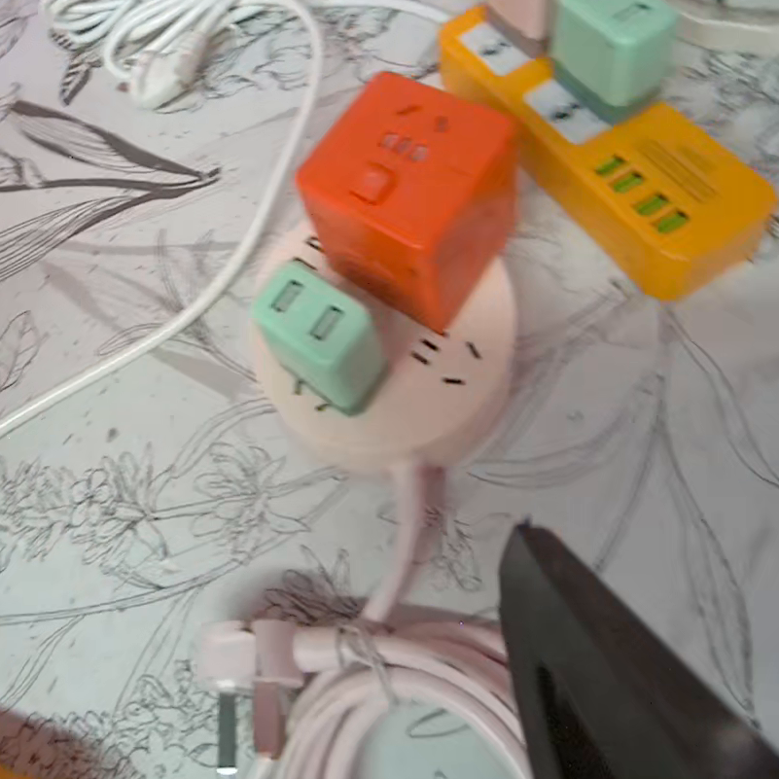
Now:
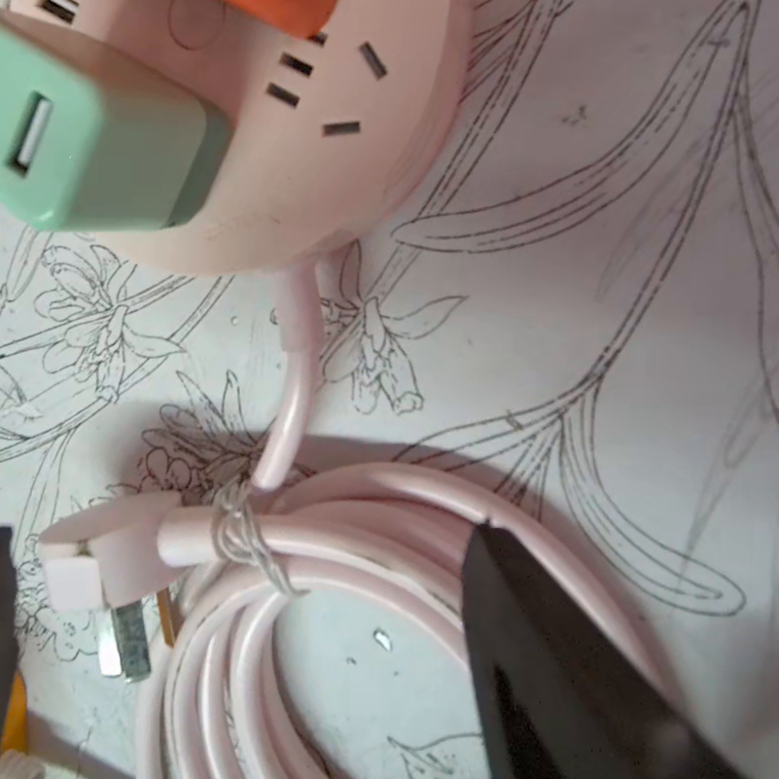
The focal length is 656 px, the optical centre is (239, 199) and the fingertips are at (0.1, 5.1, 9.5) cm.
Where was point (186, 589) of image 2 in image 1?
[305, 693]
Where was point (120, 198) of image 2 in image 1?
[350, 375]
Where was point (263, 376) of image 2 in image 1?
[367, 557]
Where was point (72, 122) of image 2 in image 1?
[353, 322]
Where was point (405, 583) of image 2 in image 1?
[473, 688]
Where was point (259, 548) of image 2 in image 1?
[372, 657]
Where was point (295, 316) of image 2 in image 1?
[402, 506]
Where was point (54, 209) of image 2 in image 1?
[333, 360]
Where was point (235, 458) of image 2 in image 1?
[338, 617]
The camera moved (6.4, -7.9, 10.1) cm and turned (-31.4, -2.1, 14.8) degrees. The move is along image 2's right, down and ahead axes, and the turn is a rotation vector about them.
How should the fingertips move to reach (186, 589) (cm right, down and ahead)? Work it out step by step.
Same point in image 1: (305, 693)
Lens distortion: small
With the camera's turn undone = (305, 693) rotated by (31.4, 2.1, -14.8) degrees = (374, 240)
Shift in y = 240 - 589 = -349 px
Pixels from centre = 240 - 199 = 41 px
Depth = (focal length * move down - pixels from centre * move ahead) / shift = (656 * (-7.9) - 41 * 10.1) / (-349) = (-5182.4 - 414.1) / (-349) = -5596.5 / (-349) = 16.0 cm
Right of the camera ~ -1.3 cm
Down from the camera ~ 8.9 cm
Offset = (right, down, depth) - fingertips = (-1.3, 8.9, 16.0) - (0.1, 5.1, 9.5) = (-1.4, 3.8, 6.5) cm
If I closed now, would that point be between the fingertips? no
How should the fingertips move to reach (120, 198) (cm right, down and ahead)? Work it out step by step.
Same point in image 1: (350, 375)
Lens distortion: small
With the camera's turn undone = (350, 375) rotated by (31.4, 2.1, -14.8) degrees = (372, -29)
Shift in x = 372 - 120 = 252 px
Pixels from centre = 372 - 239 = 133 px
Depth = (focal length * move right - pixels from centre * move ahead) / shift = (656 * 6.4 - 133 * 10.1) / 252 = (4198.4 - 1343.3) / 252 = 2855.1 / 252 = 11.3 cm
Right of the camera = (x - centre x) * depth / focal length = (120 - 239) * 11.3 / 656 = -2.0 cm
Down from the camera = (y - centre y) * depth / focal length = (198 - 199) * 11.3 / 656 = 0.0 cm
Offset = (right, down, depth) - fingertips = (-2.0, 0.0, 11.3) - (0.1, 5.1, 9.5) = (-2.1, -5.1, 1.8) cm
If I closed now, would that point be between the fingertips? no
